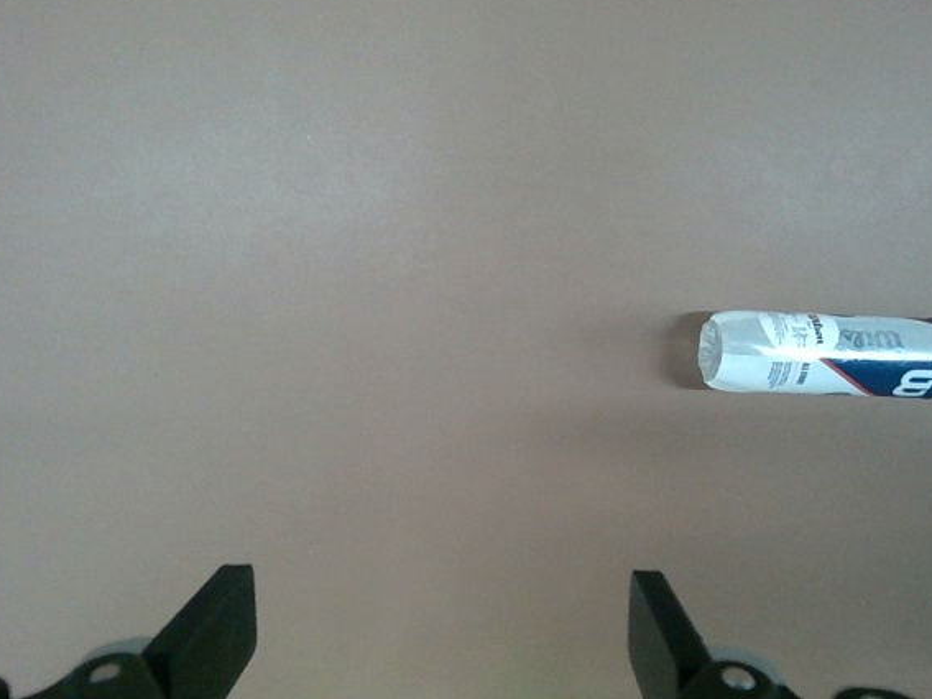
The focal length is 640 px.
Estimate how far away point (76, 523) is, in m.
0.642
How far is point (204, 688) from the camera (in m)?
0.125
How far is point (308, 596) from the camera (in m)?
0.662
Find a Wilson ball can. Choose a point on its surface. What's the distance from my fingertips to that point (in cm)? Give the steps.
Where the fingertips would meet: at (443, 605), depth ≈ 16.4 cm
Wilson ball can: at (827, 357), depth ≈ 55.2 cm
Forward = object depth - fingertip depth = 55.2 - 16.4 = 38.8 cm
Right of the fingertips ≈ 31.0 cm
Down from the fingertips ≈ -6.8 cm
Total distance = √(forward² + right² + down²) = √(38.8² + 31.0² + (-6.8)²) = 50.1 cm
